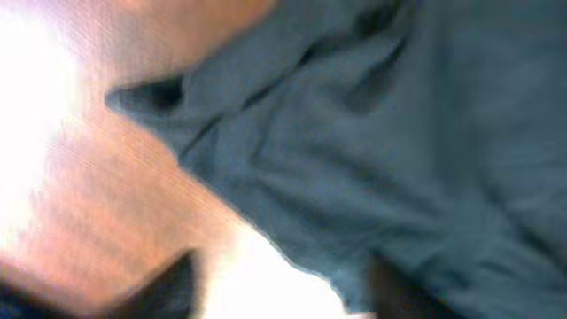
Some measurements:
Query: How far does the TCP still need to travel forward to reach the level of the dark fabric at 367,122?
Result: approx. 0.101 m
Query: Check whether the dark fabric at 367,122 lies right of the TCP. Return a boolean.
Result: true
